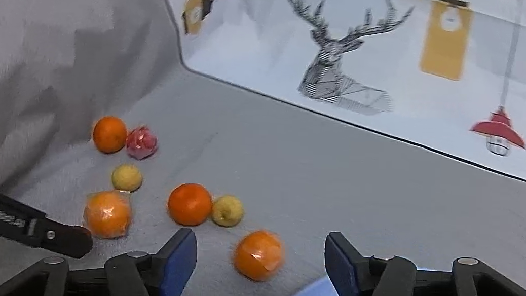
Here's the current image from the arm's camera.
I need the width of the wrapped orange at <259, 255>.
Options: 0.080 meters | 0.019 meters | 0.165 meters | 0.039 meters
0.039 meters

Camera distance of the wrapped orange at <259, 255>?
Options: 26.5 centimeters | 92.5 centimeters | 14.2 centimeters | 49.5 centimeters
26.5 centimeters

